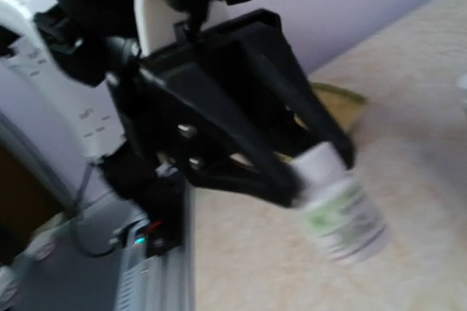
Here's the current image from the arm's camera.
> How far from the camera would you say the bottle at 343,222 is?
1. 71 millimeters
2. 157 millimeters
2
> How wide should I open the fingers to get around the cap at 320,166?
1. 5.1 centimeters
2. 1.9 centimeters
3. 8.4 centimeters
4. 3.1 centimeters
2
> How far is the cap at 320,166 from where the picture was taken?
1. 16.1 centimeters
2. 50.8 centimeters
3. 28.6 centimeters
1
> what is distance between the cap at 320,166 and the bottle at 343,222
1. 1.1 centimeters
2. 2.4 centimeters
2
